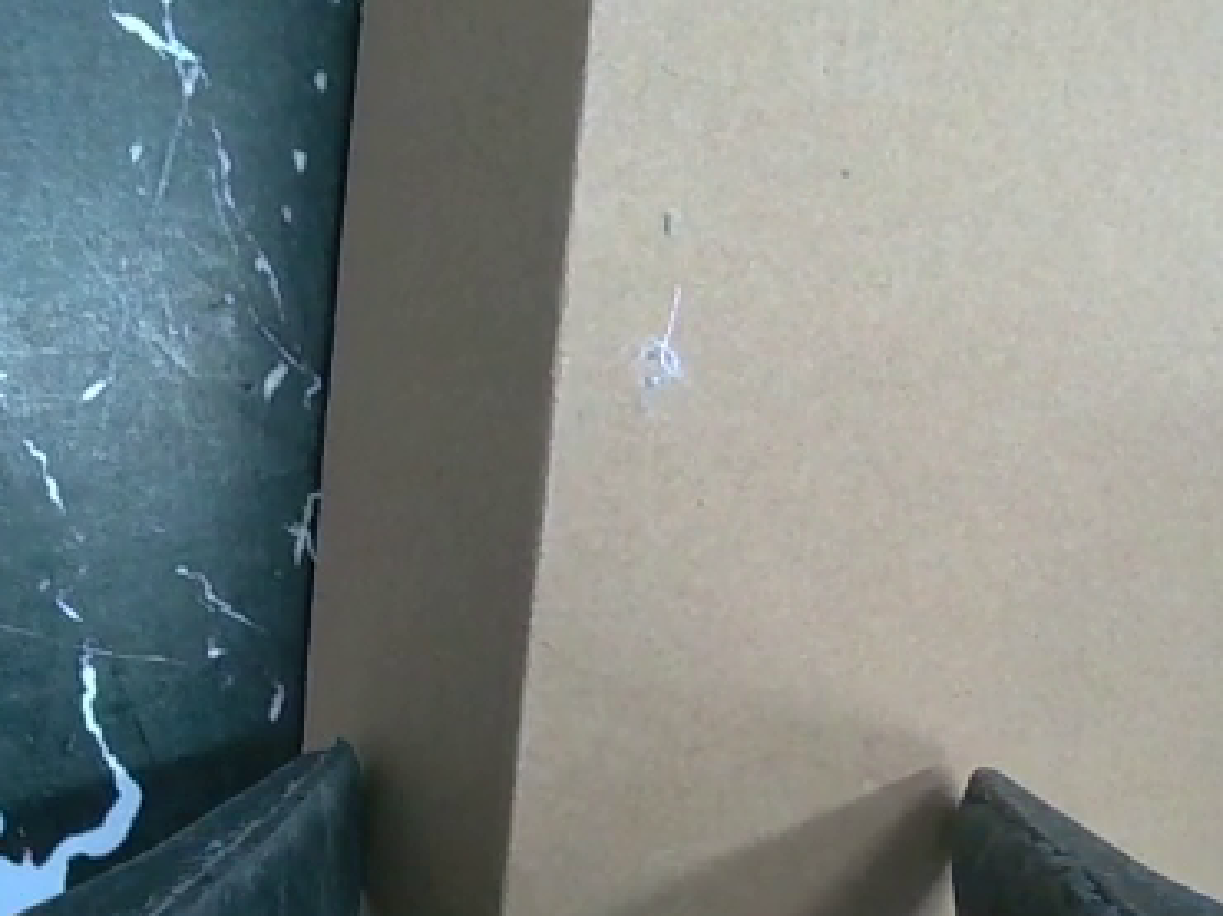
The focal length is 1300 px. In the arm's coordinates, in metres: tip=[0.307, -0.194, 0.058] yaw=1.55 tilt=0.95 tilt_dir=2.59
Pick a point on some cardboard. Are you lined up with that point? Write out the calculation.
Cardboard: pixel (940, 299)
Spot straight below the gripper: (654, 801)
Offset right in the image ≈ 0.025 m
Offset up in the image ≈ 0.057 m
Image right, in the arm's axes = (cos(yaw), sin(yaw)) = (cos(1.55), sin(1.55)) = (0.021, 1.000)
Image up, in the arm's axes = (-sin(yaw), cos(yaw)) = (-1.000, 0.021)
Move = offset right * image right + offset up * image up = 0.025 * (0.021, 1.000) + 0.057 * (-1.000, 0.021) = (-0.056, 0.026) m
Target = tip + move = (0.307, -0.194) + (-0.056, 0.026) = (0.251, -0.168) m
Distance to move = sqrt((-0.056)^2 + 0.026^2) = 0.062 m
Lined up (within 0.02 m)? 0.062 >= 0.02, so no
